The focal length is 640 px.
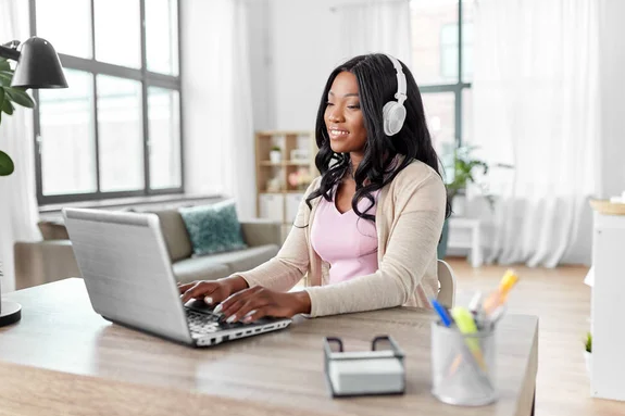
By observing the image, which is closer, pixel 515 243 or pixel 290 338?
pixel 290 338

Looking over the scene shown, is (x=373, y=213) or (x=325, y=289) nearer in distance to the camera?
(x=325, y=289)

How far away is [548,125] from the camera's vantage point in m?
5.91

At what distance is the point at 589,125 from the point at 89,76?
4.32 m

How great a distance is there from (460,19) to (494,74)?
736 millimetres

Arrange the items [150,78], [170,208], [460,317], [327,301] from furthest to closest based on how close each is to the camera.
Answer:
[150,78] → [170,208] → [327,301] → [460,317]

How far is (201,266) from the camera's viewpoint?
13.2 ft

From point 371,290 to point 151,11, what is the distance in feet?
17.0

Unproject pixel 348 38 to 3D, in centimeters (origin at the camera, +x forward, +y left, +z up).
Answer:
(661, -37, 175)

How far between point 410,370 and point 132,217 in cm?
47

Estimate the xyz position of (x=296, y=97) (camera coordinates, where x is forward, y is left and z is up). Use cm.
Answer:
(699, 18, 121)

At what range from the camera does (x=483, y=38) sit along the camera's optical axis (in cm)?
612

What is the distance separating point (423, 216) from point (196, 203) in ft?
14.9

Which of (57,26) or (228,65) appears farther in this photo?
(228,65)

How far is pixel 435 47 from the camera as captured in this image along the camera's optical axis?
21.5ft

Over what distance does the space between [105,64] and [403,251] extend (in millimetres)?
4454

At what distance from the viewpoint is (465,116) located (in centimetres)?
645

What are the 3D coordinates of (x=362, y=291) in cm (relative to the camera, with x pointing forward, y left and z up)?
(123, -10, -16)

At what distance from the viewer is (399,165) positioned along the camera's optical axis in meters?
1.51

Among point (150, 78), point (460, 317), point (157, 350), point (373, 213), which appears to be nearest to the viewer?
point (460, 317)

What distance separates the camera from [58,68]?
52.3 inches

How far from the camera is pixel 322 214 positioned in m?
1.59

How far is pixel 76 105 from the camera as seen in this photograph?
4.91 metres
